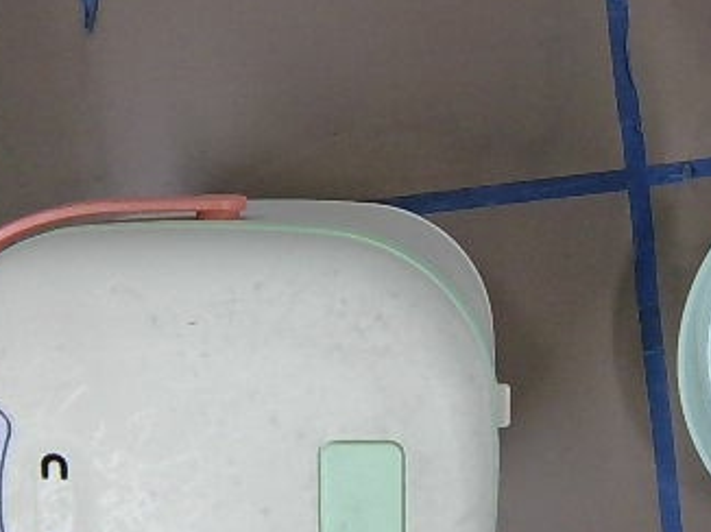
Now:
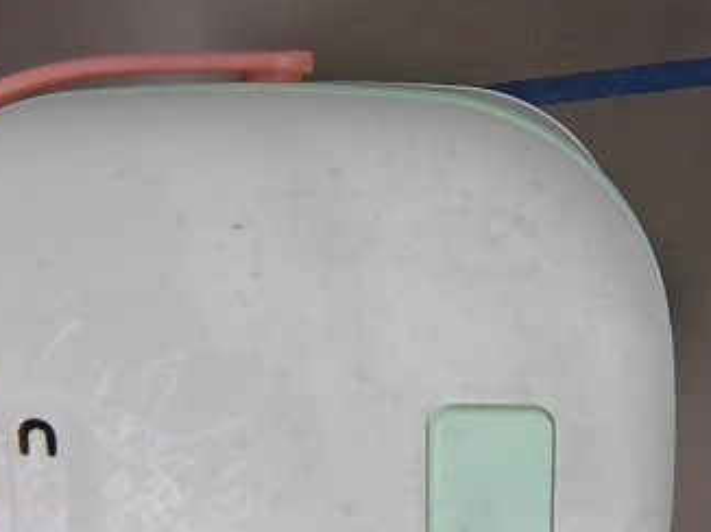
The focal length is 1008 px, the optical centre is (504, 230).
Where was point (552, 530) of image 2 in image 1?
[404, 526]
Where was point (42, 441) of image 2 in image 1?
[57, 469]
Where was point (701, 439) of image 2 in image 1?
[564, 474]
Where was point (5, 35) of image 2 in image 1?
[10, 159]
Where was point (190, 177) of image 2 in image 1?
[161, 291]
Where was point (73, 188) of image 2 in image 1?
[82, 298]
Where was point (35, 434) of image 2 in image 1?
[53, 465]
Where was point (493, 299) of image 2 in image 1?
[362, 370]
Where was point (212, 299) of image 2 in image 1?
[175, 371]
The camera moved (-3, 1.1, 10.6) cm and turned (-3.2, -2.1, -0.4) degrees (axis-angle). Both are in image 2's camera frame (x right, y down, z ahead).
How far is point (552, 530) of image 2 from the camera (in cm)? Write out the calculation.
Match in image 1: (404, 526)
Lens distortion: small
Corrected for the turn = (404, 526) rotated by (3.2, 2.1, 0.4) degrees = (441, 464)
Disparity in x = 441 - 552 = -111 px
Pixels from centre = 441 - 504 = -63 px
Depth = (focal length * move right - pixels from centre * move ahead) / disparity = (1008 * (-3) - (-63) * 10.6) / (-111) = (-3024 - (-667.8)) / (-111) = -2356.2 / (-111) = 21.2 cm
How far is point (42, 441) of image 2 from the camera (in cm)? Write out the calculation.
Match in image 1: (57, 469)
Lens distortion: small
Corrected for the turn = (57, 469) rotated by (3.2, 2.1, 0.4) degrees = (104, 404)
Disparity in x = 104 - 42 = 62 px
Pixels from centre = 104 - 504 = -400 px
Depth = (focal length * move right - pixels from centre * move ahead) / disparity = (1008 * (-3) - (-400) * 10.6) / 62 = (-3024 - (-4240)) / 62 = 1216 / 62 = 19.6 cm
